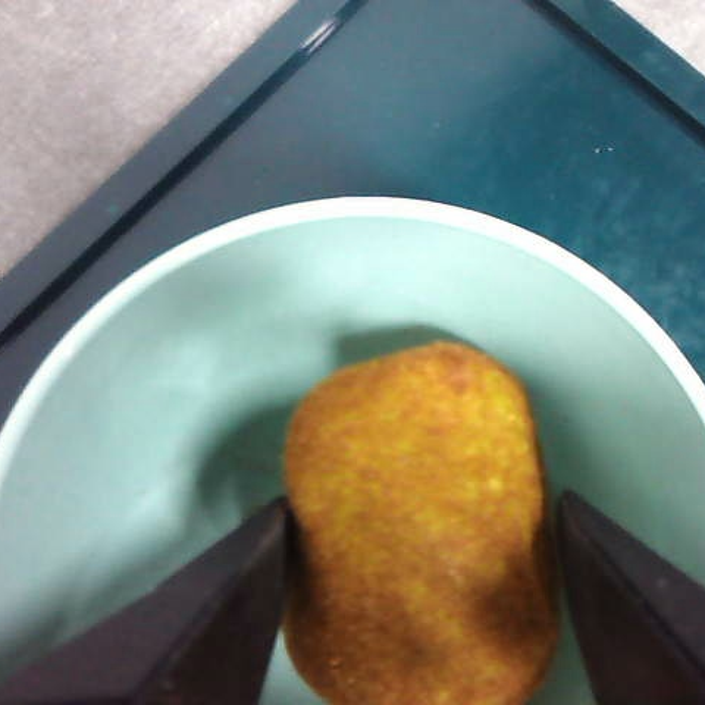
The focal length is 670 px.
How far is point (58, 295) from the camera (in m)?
0.17
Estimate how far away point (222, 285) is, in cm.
12.3
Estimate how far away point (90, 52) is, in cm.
18.4
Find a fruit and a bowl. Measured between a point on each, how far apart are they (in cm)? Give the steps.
Fruit: pixel (416, 514), depth ~ 10.8 cm
Bowl: pixel (138, 442), depth ~ 13.3 cm
Offset across the image ~ 5.6 cm
Depth offset = 13.3 - 10.8 = 2.5 cm
Distance = sqrt(offset across the image**2 + depth offset**2) = sqrt(5.6**2 + 2.5**2) = 6.1 cm
